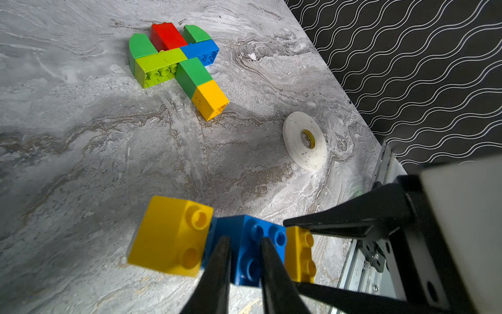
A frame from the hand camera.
Q: Coming at the white tape roll from the side opposite the yellow lego brick at pixel (170, 241): is that the right or left in the camera image?
a. left
b. right
A: b.
Q: Always grabbing the rightmost remaining item in view, which of the white tape roll or the yellow lego brick at pixel (170, 241) gets picked second?
a. the white tape roll
b. the yellow lego brick
A: b.
Q: Flicking between left and right images of a stereo camera here, which would appear to jump less: the white tape roll or the yellow lego brick at pixel (170, 241)?
a. the white tape roll
b. the yellow lego brick
A: a.
Q: Which would a lidar pulse from the camera bounce back from sooner: the blue brick at pixel (246, 229) or the white tape roll?
a. the blue brick
b. the white tape roll
A: a.
